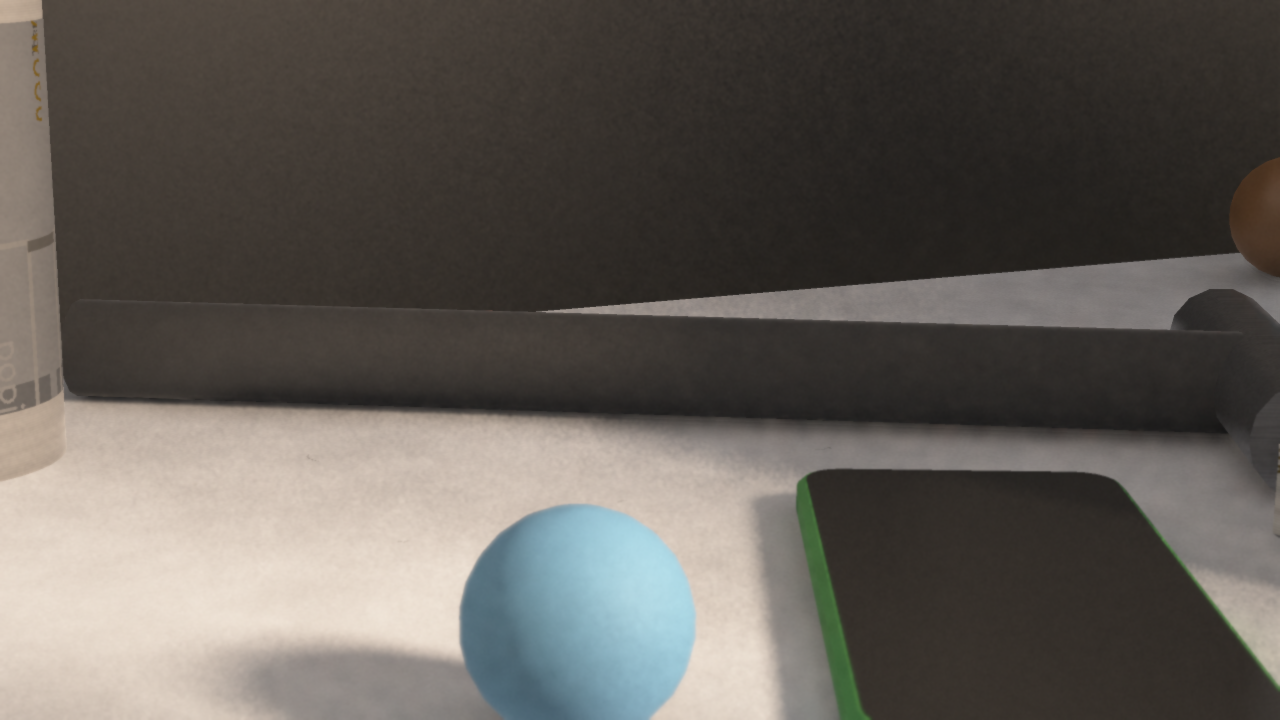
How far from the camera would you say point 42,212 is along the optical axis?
1.474 ft

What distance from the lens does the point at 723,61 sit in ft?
2.490

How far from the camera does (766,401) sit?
493mm

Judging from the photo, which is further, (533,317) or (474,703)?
(533,317)

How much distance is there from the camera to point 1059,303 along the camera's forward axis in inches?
25.88

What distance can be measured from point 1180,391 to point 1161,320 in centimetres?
15.6

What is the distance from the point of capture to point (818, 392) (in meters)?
0.491

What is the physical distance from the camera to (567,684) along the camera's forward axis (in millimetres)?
292

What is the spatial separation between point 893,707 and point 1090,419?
202 millimetres

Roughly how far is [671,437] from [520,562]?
7.61 inches

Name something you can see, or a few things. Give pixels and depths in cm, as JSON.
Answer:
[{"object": "hammer", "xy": [700, 365], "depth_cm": 49.2}]

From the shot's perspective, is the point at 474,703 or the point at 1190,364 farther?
the point at 1190,364

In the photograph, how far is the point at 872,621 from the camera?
34.0cm

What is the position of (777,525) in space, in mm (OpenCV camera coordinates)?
(29, 35, 420)

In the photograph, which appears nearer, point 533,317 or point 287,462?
point 287,462

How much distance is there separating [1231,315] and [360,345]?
22.0 centimetres

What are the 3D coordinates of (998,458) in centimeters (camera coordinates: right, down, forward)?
(8.4, 2.3, 47.2)

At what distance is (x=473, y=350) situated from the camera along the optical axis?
0.497m
